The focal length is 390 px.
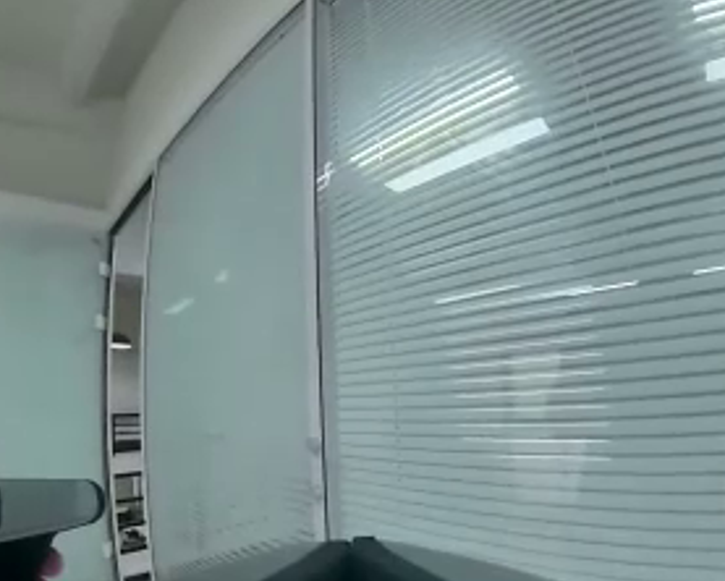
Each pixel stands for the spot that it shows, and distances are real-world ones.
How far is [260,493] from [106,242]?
2064 mm

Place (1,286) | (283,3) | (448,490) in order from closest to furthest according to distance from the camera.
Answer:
(448,490) < (283,3) < (1,286)

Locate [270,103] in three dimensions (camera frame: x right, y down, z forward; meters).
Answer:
(-0.250, -0.528, 1.058)

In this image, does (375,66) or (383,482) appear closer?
(383,482)

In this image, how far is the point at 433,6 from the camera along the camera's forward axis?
716 mm

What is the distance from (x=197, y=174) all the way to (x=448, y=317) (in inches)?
43.52

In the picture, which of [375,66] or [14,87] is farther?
[14,87]

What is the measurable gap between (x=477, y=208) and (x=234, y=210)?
2.404ft

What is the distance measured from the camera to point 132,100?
234.3 cm

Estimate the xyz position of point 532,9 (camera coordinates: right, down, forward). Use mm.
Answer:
(276, -464, 565)

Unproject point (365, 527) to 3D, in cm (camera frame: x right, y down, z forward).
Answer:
(0.8, 42.0, 62.4)

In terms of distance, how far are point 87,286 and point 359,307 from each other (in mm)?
2102

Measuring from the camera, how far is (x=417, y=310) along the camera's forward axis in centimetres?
63.4

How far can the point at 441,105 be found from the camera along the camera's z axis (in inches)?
26.22

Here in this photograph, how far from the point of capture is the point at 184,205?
1.36 m

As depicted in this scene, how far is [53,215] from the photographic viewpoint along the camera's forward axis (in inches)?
78.35

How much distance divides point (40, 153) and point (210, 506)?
262.3 cm

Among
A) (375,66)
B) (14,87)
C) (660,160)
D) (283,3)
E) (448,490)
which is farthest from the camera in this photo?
(14,87)

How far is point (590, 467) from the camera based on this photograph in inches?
16.38

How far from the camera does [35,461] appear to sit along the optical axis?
1623 millimetres

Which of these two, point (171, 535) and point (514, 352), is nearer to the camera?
point (514, 352)

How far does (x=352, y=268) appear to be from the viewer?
75.1cm

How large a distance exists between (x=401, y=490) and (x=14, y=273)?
2.39m
